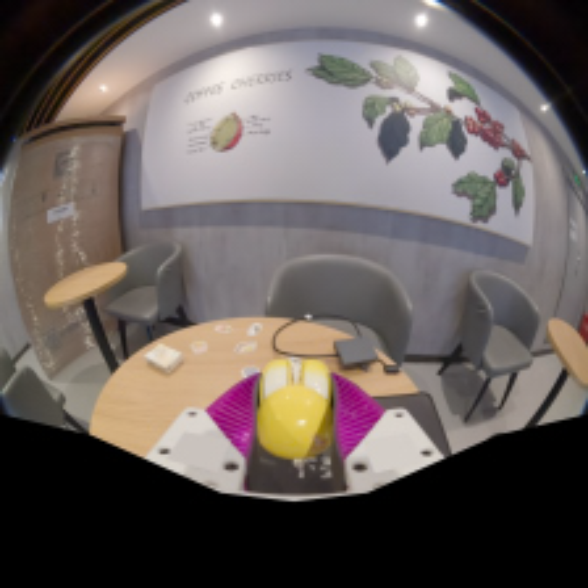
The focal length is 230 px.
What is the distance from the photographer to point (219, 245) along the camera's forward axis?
1.465 m

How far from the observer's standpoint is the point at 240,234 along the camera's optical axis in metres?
1.405

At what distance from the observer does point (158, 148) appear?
1205 millimetres

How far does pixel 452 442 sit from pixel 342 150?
1.738m

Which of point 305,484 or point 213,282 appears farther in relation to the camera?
point 213,282

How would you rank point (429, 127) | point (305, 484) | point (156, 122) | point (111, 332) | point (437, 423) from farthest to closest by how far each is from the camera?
point (111, 332) > point (156, 122) > point (429, 127) > point (437, 423) > point (305, 484)

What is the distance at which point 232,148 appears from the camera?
114.3 centimetres

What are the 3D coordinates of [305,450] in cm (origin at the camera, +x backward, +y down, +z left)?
(-9.8, 8.1, -0.6)

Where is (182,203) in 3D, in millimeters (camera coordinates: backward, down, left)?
(-1377, -625, 779)

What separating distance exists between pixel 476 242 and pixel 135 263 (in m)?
2.416

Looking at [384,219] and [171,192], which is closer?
[384,219]

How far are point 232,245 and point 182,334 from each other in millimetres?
1077

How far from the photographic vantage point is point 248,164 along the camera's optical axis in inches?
46.28

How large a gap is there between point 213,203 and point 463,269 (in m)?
1.659

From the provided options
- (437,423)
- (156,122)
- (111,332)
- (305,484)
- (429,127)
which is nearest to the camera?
(305,484)

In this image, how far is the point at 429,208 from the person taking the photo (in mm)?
1061

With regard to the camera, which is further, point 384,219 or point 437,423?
point 384,219

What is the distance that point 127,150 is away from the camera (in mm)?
1259

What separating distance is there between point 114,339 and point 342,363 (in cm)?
215.5

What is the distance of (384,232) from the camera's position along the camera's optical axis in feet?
3.974

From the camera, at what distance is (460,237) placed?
1.087 m

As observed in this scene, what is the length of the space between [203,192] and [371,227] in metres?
1.070

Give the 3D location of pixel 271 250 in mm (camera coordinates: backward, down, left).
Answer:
(-1405, -263, 141)
